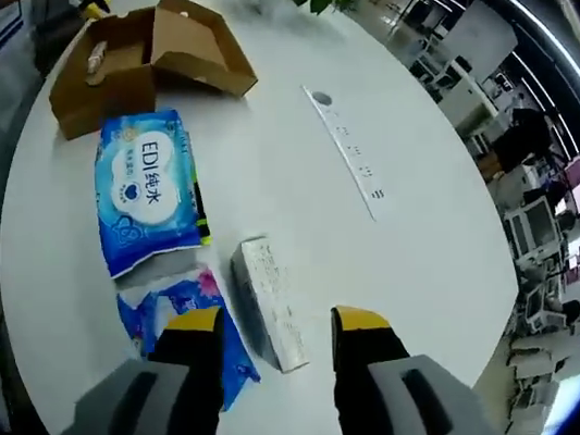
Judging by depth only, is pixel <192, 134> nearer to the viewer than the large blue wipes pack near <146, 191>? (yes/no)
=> No.
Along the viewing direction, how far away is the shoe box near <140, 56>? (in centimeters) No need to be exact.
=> 30 centimeters.
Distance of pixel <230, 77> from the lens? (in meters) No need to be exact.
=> 0.27 meters.
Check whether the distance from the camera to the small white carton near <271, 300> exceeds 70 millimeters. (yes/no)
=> Yes.
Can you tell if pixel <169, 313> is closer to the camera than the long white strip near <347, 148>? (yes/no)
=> Yes.
